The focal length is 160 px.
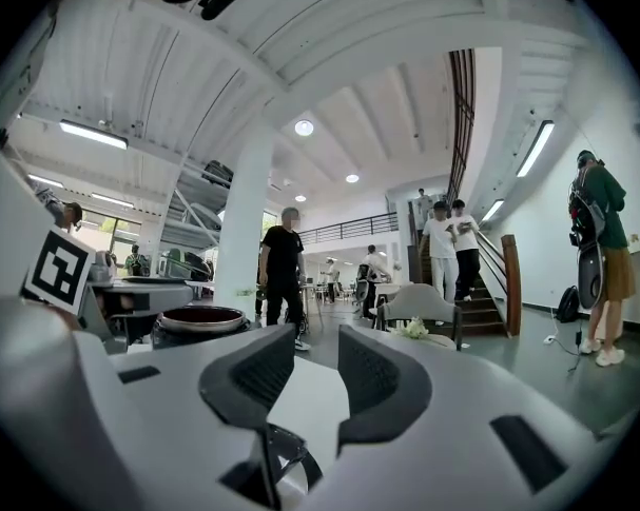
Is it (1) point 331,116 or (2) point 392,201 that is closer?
(1) point 331,116

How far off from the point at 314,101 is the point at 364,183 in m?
6.297

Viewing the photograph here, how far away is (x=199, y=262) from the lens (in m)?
1.117

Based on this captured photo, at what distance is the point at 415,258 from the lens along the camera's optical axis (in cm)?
208.8

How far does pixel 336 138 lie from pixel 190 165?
594.0 centimetres

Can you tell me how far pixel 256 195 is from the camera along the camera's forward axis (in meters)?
1.215

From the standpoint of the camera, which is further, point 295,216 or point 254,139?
point 295,216

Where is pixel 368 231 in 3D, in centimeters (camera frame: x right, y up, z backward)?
(203.9, 101.1, -650.5)

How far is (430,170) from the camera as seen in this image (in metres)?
5.130

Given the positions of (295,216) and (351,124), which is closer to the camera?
(295,216)

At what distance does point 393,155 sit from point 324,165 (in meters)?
3.128

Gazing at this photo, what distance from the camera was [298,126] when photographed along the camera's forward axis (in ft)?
11.815

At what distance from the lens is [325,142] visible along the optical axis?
5354mm

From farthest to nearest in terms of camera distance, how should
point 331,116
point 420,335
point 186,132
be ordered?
1. point 331,116
2. point 186,132
3. point 420,335

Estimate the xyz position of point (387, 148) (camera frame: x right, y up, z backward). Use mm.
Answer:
(2818, 4410, -5537)

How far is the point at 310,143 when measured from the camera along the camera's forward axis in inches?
210.36

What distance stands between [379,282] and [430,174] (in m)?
5.265

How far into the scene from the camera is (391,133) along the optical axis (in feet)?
15.716

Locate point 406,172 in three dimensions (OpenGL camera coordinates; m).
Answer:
(3.632, 3.441, -5.730)

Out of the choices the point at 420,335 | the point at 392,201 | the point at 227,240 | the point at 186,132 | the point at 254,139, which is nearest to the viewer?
the point at 420,335

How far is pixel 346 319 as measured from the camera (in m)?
3.318

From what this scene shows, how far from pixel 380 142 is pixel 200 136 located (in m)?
6.225

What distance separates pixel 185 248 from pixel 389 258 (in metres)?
6.107
